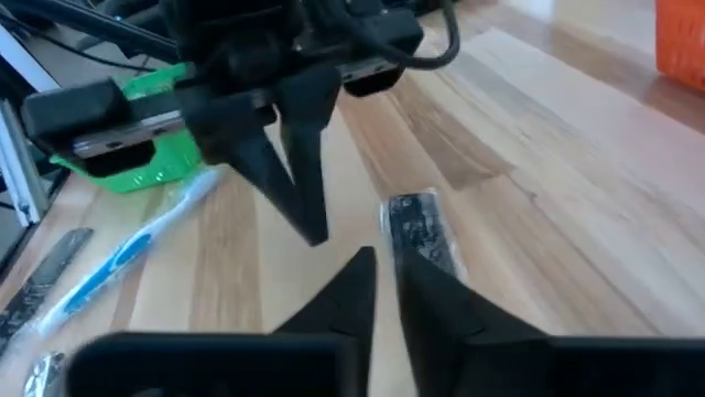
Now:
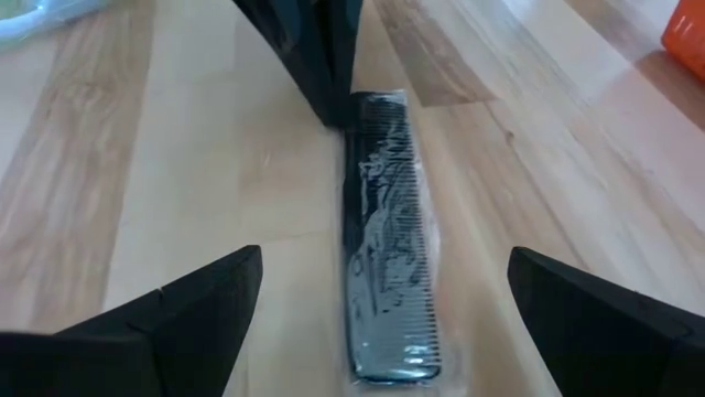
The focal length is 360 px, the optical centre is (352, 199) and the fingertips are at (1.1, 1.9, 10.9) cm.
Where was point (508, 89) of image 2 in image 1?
[524, 156]
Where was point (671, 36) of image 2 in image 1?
[664, 63]
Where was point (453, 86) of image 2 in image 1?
[476, 167]
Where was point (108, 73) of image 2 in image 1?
[232, 228]
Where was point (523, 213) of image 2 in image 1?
[556, 259]
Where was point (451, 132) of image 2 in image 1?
[482, 206]
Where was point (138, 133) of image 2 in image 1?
[260, 266]
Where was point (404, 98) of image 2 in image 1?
[435, 193]
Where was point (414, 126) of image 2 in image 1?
[447, 213]
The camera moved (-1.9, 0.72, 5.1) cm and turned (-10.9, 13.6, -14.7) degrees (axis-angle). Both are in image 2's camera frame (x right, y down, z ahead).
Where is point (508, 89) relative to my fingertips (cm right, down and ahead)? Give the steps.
In image 1: (524, 156)
Lens distortion: small
Without the rotation = (524, 156) rotated by (10.9, -13.6, 14.7) degrees = (445, 124)
Disparity in x = 445 - 508 = -63 px
Pixels from centre = 445 - 352 = 93 px
Depth = (focal length * move right - pixels from centre * move ahead) / disparity = (360 * (-1.9) - 93 * 5.1) / (-63) = (-684 - 474.3) / (-63) = -1158.3 / (-63) = 18.4 cm
Right of the camera = (x - centre x) * depth / focal length = (508 - 352) * 18.4 / 360 = 8.0 cm
Down from the camera = (y - centre y) * depth / focal length = (89 - 199) * 18.4 / 360 = -5.6 cm
Offset = (right, down, depth) - fingertips = (8.0, -5.6, 18.4) - (1.1, 1.9, 10.9) = (6.9, -7.5, 7.5) cm
If I closed now, would that point be between the fingertips? no
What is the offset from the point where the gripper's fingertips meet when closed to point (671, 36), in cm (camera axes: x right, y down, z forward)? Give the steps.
In image 1: (664, 63)
Lens distortion: small
Without the rotation = (664, 63) rotated by (10.9, -13.6, 14.7) degrees = (581, 78)
Disparity in x = 581 - 671 = -90 px
Pixels from centre = 581 - 352 = 229 px
Depth = (focal length * move right - pixels from centre * move ahead) / disparity = (360 * (-1.9) - 229 * 5.1) / (-90) = (-684 - 1167.9) / (-90) = -1851.9 / (-90) = 20.6 cm
Right of the camera: about 18.4 cm
Down from the camera: about -9.4 cm
Offset = (right, down, depth) - fingertips = (18.4, -9.4, 20.6) - (1.1, 1.9, 10.9) = (17.3, -11.3, 9.7) cm
If I closed now, would that point be between the fingertips? no
